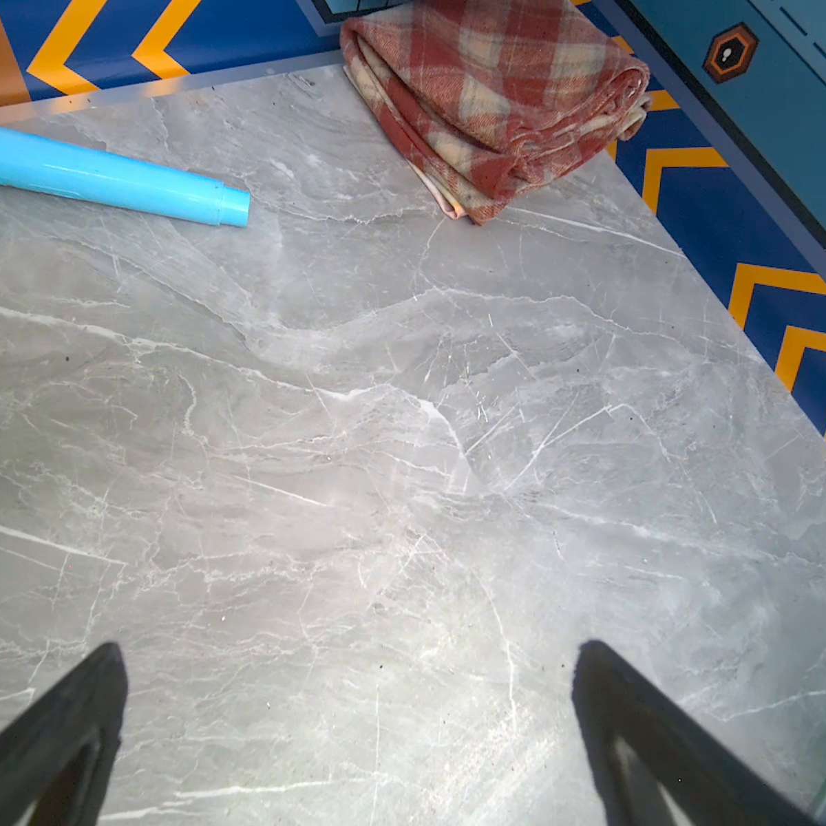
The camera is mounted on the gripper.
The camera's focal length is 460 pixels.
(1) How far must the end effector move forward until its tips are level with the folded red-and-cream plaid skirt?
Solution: around 0.409 m
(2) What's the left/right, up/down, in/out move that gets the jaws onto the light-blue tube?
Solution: left by 0.198 m, then up by 0.082 m, then forward by 0.287 m
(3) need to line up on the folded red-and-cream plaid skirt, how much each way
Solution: right by 0.130 m, then up by 0.134 m
